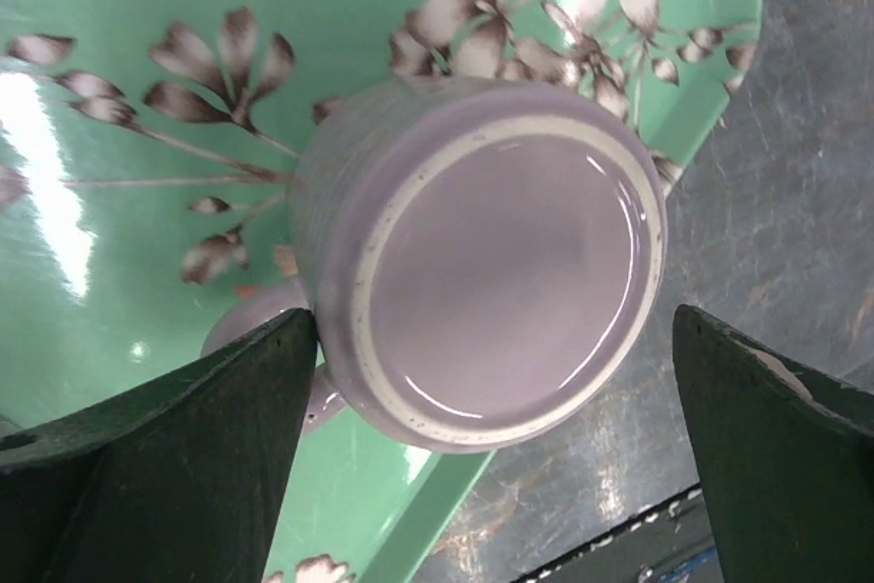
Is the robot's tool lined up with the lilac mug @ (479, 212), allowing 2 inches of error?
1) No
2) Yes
2)

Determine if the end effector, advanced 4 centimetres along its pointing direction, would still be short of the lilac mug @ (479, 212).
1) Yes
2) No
2)

